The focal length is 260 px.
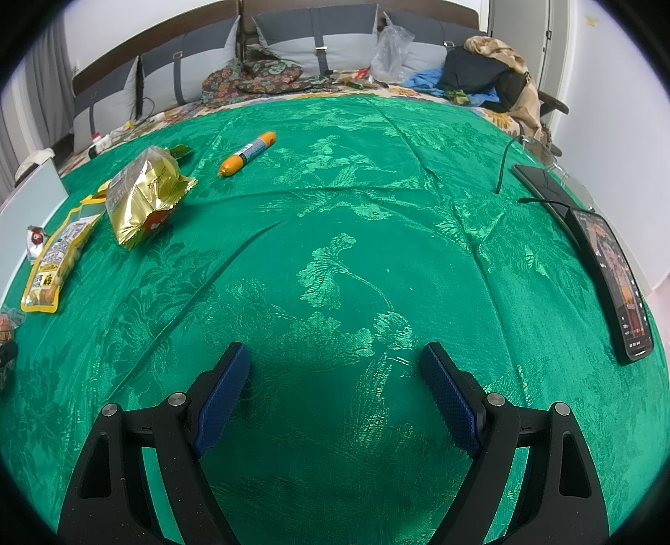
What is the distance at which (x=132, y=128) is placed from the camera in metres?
0.788

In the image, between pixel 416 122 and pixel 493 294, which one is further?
pixel 416 122

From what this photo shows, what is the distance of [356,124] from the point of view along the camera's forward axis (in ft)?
1.012

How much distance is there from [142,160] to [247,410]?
19.3 centimetres

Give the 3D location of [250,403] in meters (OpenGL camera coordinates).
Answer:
(-0.037, -0.059, -0.106)

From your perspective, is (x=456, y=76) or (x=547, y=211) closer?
(x=547, y=211)

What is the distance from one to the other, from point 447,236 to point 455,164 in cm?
12.6

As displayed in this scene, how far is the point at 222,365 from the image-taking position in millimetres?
91

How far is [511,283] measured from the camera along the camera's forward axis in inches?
5.58

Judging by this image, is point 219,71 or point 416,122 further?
point 219,71

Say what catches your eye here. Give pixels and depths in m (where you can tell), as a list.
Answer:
- orange sausage stick (247, 153): 0.238 m
- gold bag (142, 196): 0.144 m
- peanut bag (58, 260)

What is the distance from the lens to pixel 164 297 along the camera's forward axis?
143 mm

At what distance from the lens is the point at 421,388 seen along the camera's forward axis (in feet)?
0.354

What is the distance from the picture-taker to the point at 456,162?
24.1cm

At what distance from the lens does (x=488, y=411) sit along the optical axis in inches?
2.51

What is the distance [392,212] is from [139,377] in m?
0.202

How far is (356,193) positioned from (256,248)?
0.091 meters

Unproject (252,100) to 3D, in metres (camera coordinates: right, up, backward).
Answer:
(-0.269, 0.609, -0.713)
